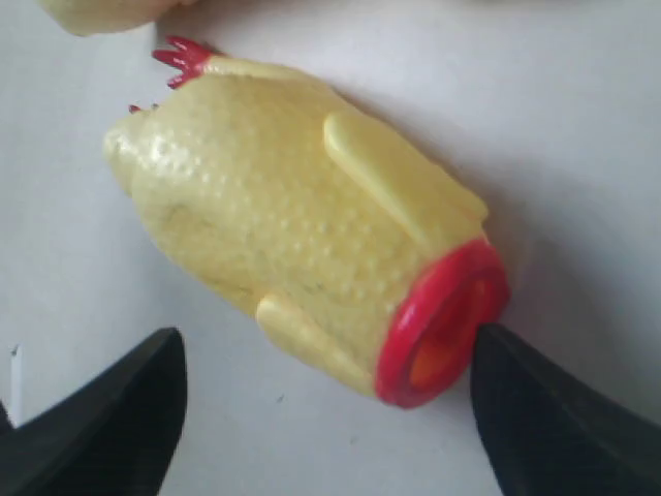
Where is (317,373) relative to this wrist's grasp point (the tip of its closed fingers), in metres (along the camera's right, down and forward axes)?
(-0.004, 0.026, 0.081)

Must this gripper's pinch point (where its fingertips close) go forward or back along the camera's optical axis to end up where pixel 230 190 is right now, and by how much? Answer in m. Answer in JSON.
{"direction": "forward", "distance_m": 0.019}

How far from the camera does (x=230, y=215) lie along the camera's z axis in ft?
0.466

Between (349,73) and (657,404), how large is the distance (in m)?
0.148

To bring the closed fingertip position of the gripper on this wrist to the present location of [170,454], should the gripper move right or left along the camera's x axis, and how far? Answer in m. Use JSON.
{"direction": "left", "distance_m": 0.032}

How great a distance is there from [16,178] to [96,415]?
0.450 m

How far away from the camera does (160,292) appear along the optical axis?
281mm

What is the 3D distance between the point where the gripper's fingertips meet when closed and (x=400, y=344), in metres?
0.019

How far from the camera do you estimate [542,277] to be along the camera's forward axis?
149mm

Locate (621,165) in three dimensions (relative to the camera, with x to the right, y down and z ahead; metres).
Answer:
(0.078, -0.016, 0.137)

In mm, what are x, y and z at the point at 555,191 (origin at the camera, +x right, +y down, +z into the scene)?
(66, -10, 148)

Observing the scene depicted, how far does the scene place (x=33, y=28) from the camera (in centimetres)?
45.4

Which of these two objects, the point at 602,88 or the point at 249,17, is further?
the point at 249,17

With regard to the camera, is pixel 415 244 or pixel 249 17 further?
pixel 249 17

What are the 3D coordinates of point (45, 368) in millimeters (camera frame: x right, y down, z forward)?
(-202, 101, 368)

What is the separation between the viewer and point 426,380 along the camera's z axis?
0.141m

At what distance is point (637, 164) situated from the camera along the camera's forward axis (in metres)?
0.135

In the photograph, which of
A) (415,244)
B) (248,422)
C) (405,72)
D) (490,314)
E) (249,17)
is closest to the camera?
(415,244)

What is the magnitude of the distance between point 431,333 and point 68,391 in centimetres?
29.9

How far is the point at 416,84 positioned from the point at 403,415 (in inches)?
4.55

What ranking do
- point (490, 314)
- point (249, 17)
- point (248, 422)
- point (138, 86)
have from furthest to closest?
point (138, 86), point (249, 17), point (248, 422), point (490, 314)

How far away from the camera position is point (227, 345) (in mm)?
239

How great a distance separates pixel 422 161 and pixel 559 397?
0.077 metres

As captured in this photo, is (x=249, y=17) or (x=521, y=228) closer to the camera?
(x=521, y=228)

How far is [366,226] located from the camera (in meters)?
0.129

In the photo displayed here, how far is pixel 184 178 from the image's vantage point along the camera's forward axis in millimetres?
147

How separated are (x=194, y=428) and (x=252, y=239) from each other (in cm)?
15.0
